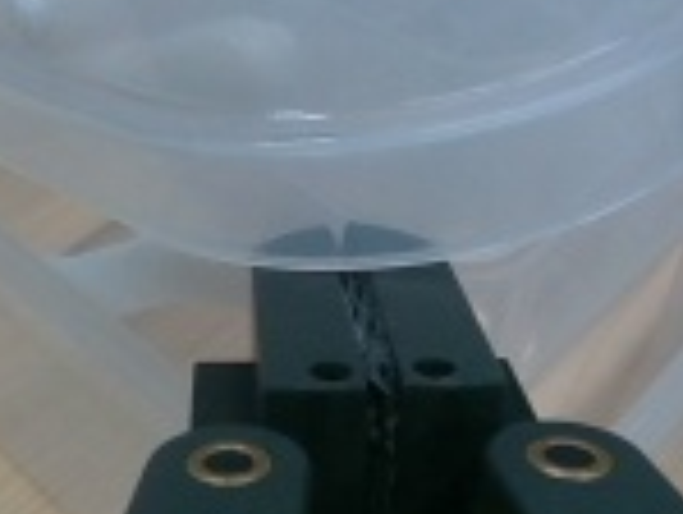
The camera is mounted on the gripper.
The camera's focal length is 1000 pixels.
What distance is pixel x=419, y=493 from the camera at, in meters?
0.088 m.
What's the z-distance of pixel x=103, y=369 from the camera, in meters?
0.139 m.
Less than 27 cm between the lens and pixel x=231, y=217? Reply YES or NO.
YES.
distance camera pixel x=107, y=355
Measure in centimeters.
13.9 cm.
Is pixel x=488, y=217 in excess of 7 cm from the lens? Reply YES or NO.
YES.
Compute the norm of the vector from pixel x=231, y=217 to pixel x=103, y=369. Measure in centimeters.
3.6 cm.
